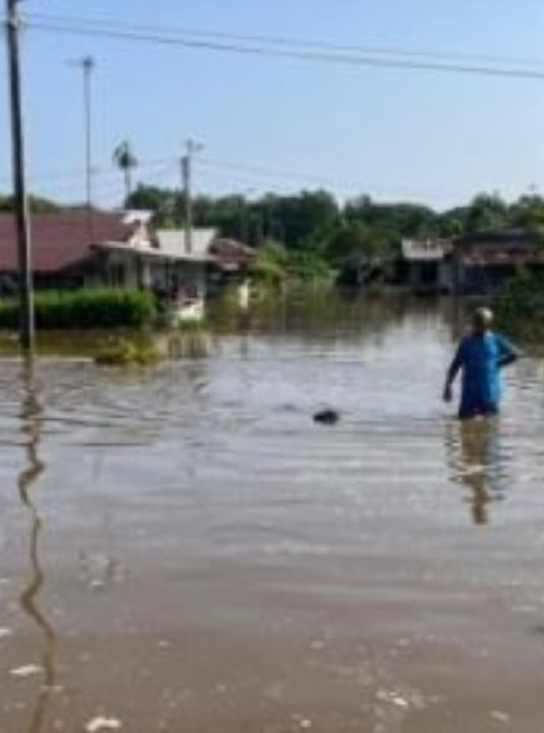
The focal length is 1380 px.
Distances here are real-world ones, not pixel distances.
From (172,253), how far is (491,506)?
55.0m

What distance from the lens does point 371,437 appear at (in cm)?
1746

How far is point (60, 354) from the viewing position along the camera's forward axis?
35362 millimetres

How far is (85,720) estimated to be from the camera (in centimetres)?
662

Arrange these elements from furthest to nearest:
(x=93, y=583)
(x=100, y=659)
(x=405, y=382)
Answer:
(x=405, y=382) → (x=93, y=583) → (x=100, y=659)

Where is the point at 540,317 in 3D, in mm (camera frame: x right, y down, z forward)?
(7328, -1341, 37345)

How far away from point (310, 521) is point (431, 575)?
2309 mm

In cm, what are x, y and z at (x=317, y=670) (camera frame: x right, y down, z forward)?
(24, 162, 730)

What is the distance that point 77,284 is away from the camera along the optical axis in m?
54.4

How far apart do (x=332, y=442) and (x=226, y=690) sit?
400 inches

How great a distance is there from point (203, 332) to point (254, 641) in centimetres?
3958

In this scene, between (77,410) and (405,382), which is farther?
(405,382)

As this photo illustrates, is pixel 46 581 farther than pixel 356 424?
No

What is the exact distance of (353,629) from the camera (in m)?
8.09

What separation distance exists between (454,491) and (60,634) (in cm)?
568

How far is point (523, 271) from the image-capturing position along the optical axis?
130 feet

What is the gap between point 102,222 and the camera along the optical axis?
59218 millimetres

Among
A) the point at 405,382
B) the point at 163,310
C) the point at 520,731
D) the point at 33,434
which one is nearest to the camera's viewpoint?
the point at 520,731

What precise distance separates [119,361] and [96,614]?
892 inches

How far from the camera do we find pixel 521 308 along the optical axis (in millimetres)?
38091

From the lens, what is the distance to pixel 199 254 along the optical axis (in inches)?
2795

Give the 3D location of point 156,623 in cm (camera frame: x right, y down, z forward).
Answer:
(-69, 155, 833)
